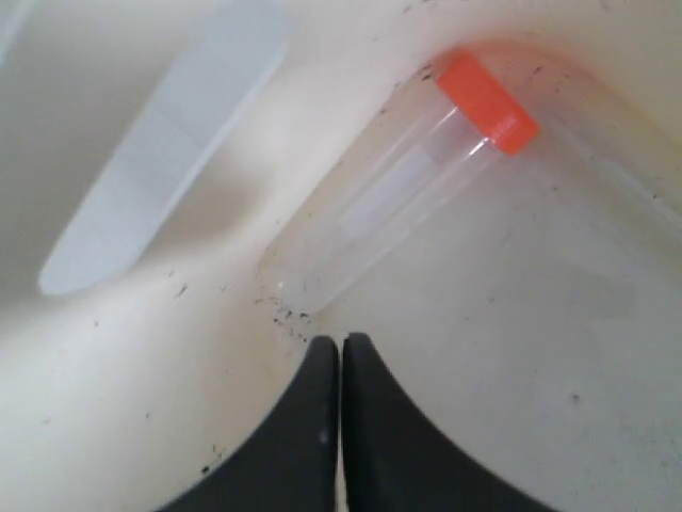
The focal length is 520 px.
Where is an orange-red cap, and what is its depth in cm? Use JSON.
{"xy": [482, 98], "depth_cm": 17.1}
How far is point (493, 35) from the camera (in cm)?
17.0
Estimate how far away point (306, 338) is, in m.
0.205
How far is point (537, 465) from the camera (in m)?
0.181
